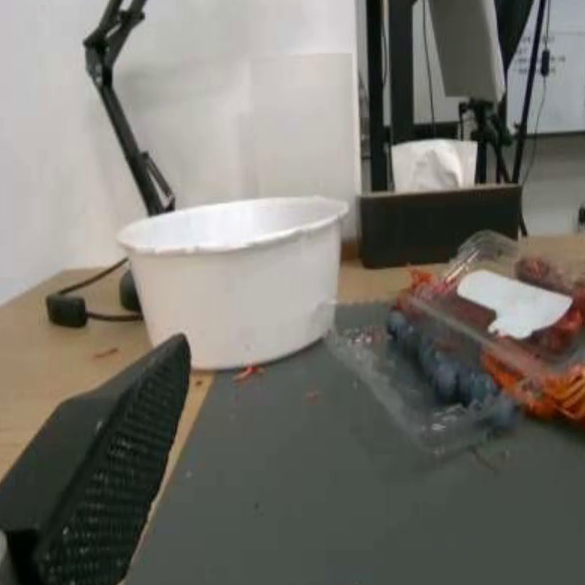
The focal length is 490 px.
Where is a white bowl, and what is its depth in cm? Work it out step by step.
Pixel: (237, 276)
Opposite edges: (140, 297), (338, 270)
Size in the image = √((338 - 140)² + (297 - 270)²) = 200 px
Real size ≈ 18.1 cm
Distance = focal length × real size / size in the image = 490 × 18.1 / 200 = 44.3 cm
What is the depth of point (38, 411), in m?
0.403
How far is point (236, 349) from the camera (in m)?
0.428
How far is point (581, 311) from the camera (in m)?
0.379
